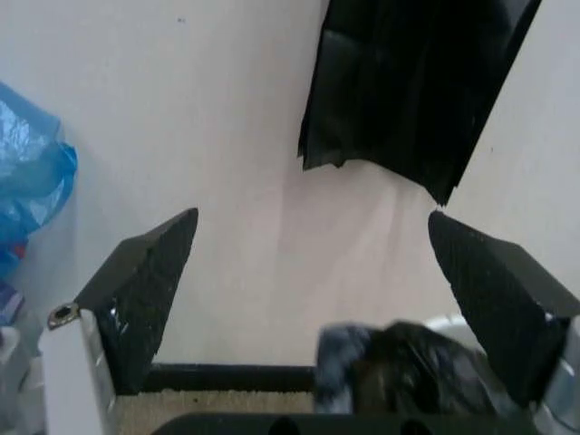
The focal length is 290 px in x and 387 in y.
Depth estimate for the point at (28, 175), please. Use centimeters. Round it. 34 centimeters
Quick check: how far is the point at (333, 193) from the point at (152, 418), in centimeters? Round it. 44 centimeters
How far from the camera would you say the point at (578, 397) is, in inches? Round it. 3 inches
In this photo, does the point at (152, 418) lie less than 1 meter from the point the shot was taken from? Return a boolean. True
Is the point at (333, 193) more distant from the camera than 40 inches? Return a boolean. False
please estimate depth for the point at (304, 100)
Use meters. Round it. 0.41 meters
